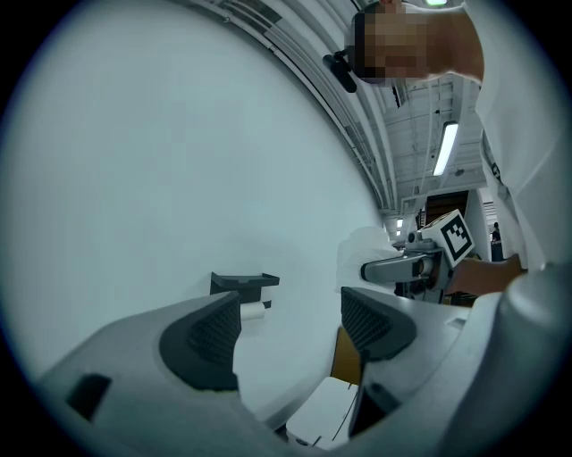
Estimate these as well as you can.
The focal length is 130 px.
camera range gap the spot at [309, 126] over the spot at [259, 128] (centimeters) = 35
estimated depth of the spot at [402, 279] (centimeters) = 13
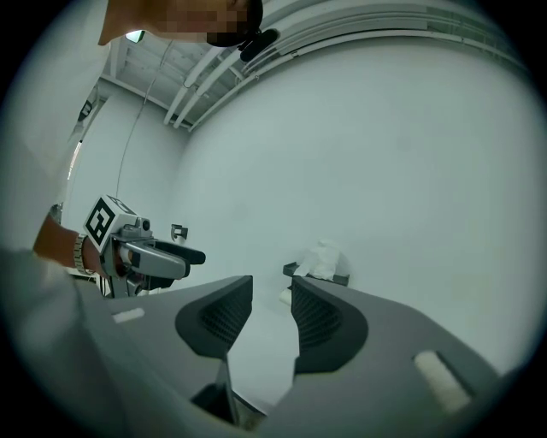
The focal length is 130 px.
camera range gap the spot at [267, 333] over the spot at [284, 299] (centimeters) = 8
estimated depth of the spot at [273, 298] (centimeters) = 42
